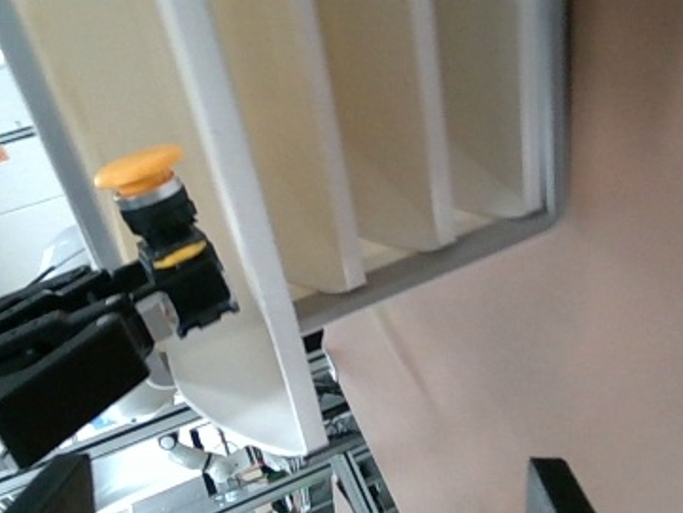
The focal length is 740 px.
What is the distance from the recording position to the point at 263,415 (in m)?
0.379

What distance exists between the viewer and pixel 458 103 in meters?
0.490

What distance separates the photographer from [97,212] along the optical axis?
1.203 ft

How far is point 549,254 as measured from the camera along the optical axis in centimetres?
53.4

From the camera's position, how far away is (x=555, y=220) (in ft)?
1.609

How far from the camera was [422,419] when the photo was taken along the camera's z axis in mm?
1035

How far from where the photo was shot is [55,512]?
0.447 ft

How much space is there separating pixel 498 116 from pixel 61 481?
39.6 cm

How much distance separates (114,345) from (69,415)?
3.8 centimetres

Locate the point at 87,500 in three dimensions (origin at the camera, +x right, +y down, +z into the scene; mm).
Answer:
(-52, 50, 152)

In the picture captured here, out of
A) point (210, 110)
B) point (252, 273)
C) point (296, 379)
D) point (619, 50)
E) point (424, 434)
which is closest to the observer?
point (210, 110)

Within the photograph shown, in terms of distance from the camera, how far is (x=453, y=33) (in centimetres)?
45.9

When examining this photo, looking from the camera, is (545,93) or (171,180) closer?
(171,180)

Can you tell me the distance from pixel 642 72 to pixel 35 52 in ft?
0.969

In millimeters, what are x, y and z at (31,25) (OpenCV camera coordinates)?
(-135, -101, 316)

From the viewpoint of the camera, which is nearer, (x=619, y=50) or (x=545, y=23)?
(x=619, y=50)

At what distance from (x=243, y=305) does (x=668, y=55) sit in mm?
259
